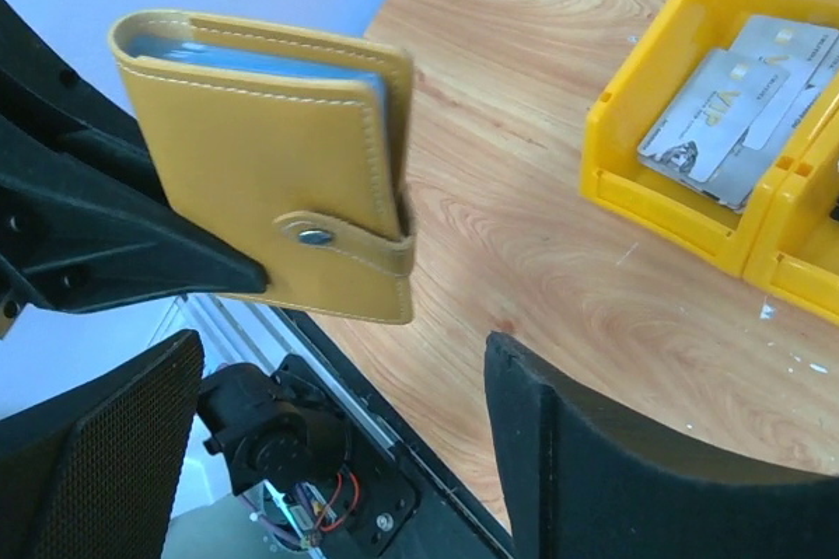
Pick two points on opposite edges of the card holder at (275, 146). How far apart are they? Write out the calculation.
True span ≈ 6.9 cm
Edges: (156, 166), (404, 166)
Span in the image = 404 - 156 = 248 px
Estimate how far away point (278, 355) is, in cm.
62.0
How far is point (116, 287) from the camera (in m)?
0.212
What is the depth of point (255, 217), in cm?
17.4
